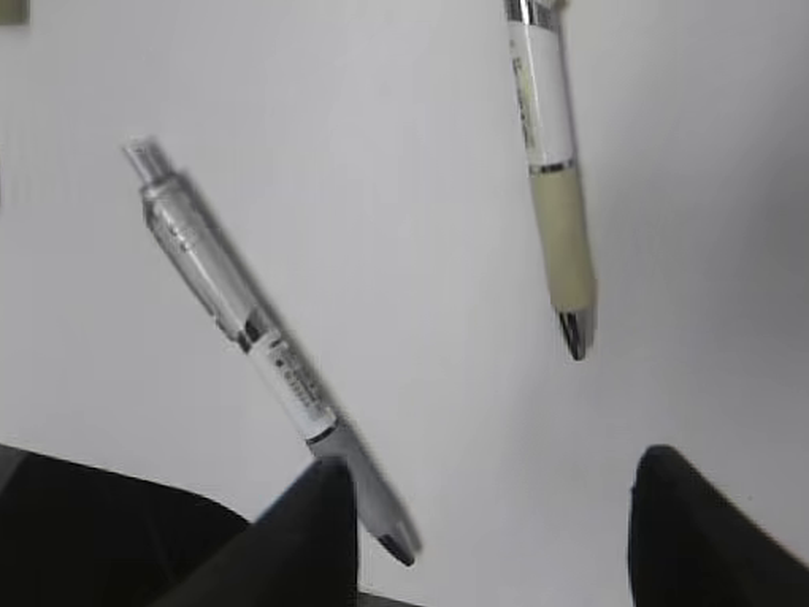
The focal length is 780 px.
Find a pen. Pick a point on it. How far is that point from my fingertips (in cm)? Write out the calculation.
Where the fingertips would meet: at (495, 514), depth: about 12.1 cm
Pen: at (180, 222), depth: about 20.8 cm
Forward = object depth - fingertip depth = 20.8 - 12.1 = 8.7 cm
Right of the fingertips: about -8.5 cm
Down from the fingertips: about -6.0 cm
Distance = sqrt(forward^2 + right^2 + down^2) = sqrt(8.7^2 + (-8.5)^2 + (-6.0)^2) = 13.6 cm
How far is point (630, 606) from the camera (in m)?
0.258
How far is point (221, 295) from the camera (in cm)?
21.6
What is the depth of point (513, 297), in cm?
21.6
